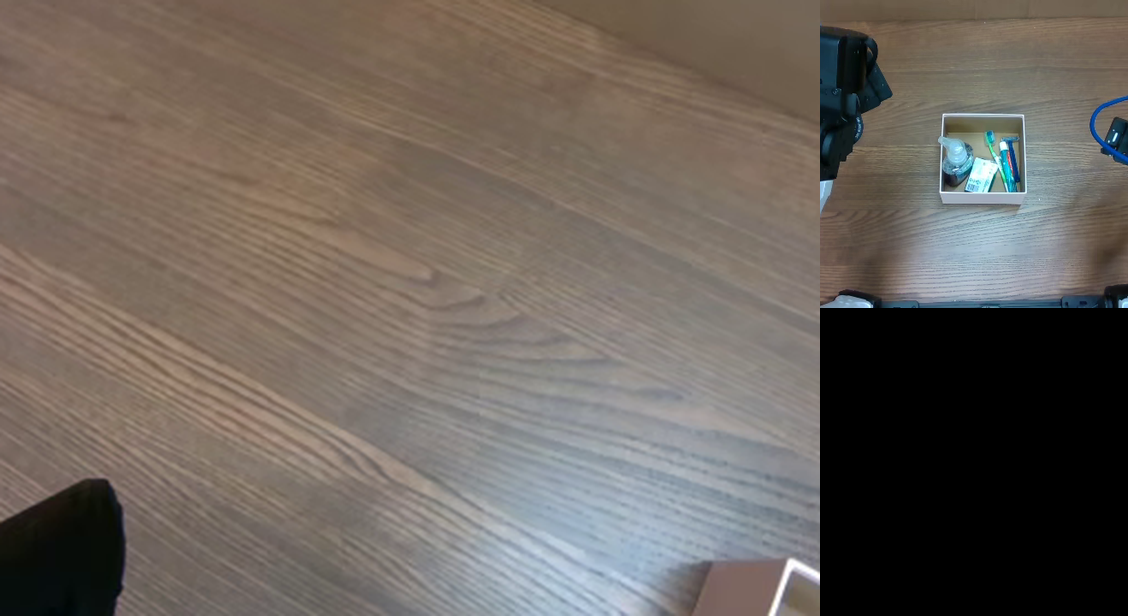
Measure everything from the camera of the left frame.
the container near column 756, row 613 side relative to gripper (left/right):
Right
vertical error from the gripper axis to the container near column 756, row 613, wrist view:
232 mm down
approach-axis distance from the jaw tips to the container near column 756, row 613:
166 mm
